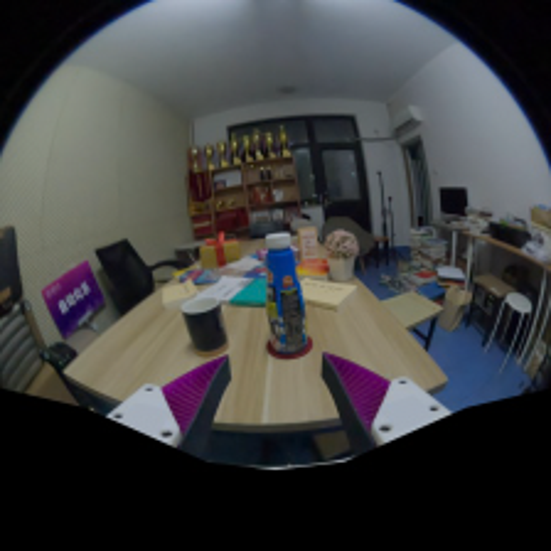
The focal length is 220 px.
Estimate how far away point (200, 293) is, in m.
0.701
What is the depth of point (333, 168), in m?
3.310
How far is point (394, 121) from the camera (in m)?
2.505
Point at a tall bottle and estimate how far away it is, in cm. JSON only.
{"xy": [286, 291], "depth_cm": 34.4}
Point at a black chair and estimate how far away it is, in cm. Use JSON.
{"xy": [124, 271], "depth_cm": 143.8}
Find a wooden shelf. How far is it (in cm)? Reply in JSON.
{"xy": [252, 178], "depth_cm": 327.2}
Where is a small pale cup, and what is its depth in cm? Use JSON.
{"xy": [173, 286], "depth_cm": 81.5}
